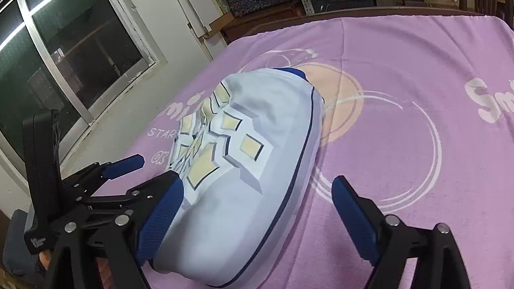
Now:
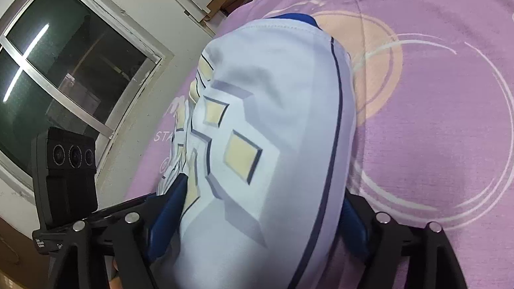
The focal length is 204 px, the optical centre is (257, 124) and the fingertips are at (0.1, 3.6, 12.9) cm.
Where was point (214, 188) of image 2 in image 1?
[232, 162]
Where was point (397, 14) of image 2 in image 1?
[368, 76]
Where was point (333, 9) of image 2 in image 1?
[321, 62]
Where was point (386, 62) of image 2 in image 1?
[350, 108]
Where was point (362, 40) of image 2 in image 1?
[337, 91]
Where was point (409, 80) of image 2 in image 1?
[362, 123]
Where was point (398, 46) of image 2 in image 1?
[362, 99]
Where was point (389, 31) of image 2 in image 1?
[358, 87]
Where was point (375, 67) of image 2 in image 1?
[341, 111]
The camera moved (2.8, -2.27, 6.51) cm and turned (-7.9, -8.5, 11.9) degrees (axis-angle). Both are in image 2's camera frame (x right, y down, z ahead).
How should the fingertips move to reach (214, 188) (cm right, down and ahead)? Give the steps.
Same point in image 1: (232, 162)
Lens distortion: small
With the camera's turn undone = (232, 162) rotated by (7.9, 8.5, -11.9) degrees = (268, 135)
Shift in x = 268 − 214 = 54 px
Pixels from centre = 268 − 257 = 11 px
Depth = (focal length × move right − pixels from centre × move ahead) ÷ shift = (204 × 2.8 − 11 × 6.51) ÷ 54 = (571.2 − 71.61) ÷ 54 = 499.59 ÷ 54 = 9.3 cm
Right of the camera ≈ -2.1 cm
Down from the camera ≈ 3.1 cm
Offset = (right, down, depth) − fingertips = (-2.1, 3.1, 9.3) − (0.1, 3.6, 12.9) = (-2.2, -0.5, -3.6) cm
Between the fingers? maybe
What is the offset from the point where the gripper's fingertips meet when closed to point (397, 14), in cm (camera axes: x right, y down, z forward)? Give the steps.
Same point in image 1: (368, 76)
Lens distortion: too large to triangulate
Estimated depth ≈ 15.0 cm
Right of the camera ≈ 14.5 cm
Down from the camera ≈ -11.3 cm
Offset = (right, down, depth) − fingertips = (14.5, -11.3, 15.0) − (0.1, 3.6, 12.9) = (14.4, -14.9, 2.1) cm
Between the fingers? no
